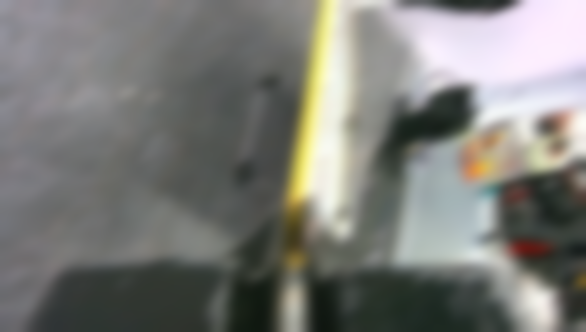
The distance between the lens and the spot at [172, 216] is 11.5 in.
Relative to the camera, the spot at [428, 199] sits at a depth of 26.0 in.
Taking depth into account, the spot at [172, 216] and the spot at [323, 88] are 8.0 in apart.
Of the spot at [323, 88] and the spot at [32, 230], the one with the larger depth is the spot at [32, 230].
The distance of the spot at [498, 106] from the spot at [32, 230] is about 24.8 in.
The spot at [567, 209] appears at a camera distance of 92.8 in.
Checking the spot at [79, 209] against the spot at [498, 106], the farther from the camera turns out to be the spot at [498, 106].
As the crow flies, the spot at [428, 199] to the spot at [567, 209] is 99.6 in.
